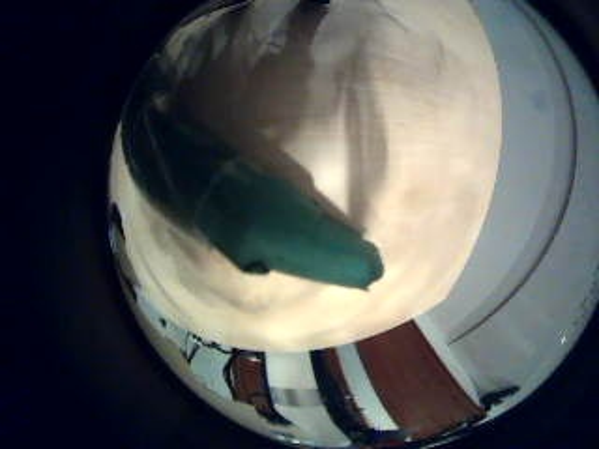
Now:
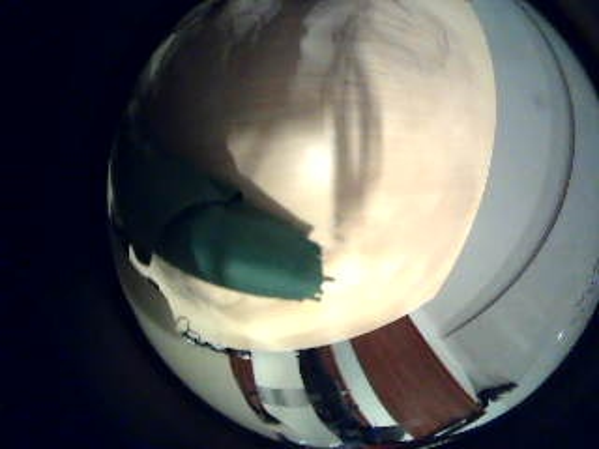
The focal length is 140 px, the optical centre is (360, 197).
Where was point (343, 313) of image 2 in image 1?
[366, 308]
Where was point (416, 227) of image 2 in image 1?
[432, 230]
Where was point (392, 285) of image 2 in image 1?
[409, 282]
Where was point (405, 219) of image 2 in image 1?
[424, 224]
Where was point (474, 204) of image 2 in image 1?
[479, 211]
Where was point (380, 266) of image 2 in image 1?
[402, 264]
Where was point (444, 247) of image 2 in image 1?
[454, 249]
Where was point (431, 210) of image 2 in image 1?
[444, 216]
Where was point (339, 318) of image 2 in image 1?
[361, 314]
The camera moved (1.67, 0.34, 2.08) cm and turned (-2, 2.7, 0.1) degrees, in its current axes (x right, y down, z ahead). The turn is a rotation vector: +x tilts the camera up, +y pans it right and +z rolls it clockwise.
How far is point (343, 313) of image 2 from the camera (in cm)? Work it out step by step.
Match in image 1: (366, 308)
Lens distortion: too large to triangulate
Depth by eye ≈ 11.2 cm
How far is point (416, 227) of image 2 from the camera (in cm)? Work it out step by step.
Match in image 1: (432, 230)
Lens distortion: small
With the camera's turn undone = (432, 230) rotated by (2, -2.7, -0.1) degrees = (423, 224)
Shift in x = 423 − 416 = 7 px, too small to triangulate
Depth by eye ≈ 9.4 cm
